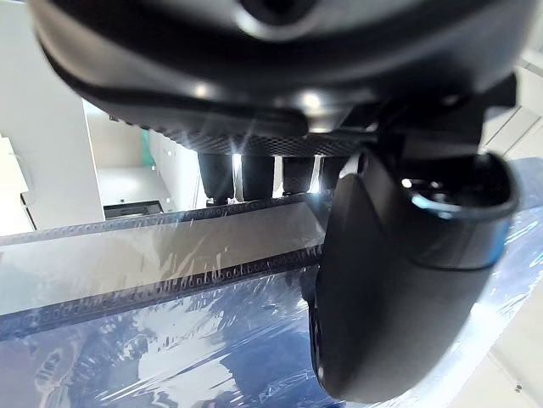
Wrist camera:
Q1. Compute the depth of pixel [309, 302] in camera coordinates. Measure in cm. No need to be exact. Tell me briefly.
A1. Depth: 8 cm.

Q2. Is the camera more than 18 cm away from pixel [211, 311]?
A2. Nope

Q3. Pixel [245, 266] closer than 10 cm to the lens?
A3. Yep

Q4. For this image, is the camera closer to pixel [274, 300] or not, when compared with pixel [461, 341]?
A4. Yep

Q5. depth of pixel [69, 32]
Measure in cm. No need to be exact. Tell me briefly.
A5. The camera is 4 cm from pixel [69, 32].

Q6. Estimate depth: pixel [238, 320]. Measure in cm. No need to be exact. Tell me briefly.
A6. That's 8 cm.

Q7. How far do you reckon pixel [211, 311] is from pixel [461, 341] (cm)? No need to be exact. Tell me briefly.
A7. Around 15 cm.

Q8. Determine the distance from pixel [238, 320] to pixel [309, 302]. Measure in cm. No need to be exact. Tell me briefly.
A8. About 2 cm apart.

